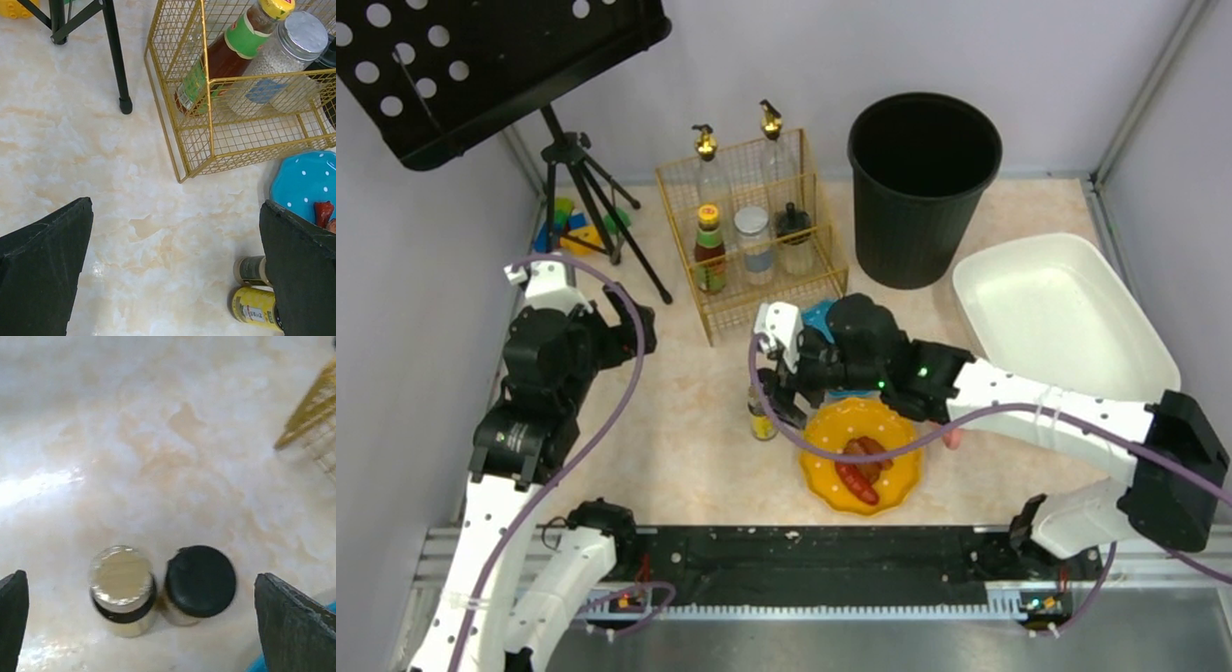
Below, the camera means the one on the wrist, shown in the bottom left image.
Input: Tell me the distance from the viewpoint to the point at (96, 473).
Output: roughly 37.5 cm
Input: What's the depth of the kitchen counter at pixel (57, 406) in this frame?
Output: roughly 39.2 cm
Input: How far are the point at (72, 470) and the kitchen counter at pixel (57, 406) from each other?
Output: roughly 6.2 cm
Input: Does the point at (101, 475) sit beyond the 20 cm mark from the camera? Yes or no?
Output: yes
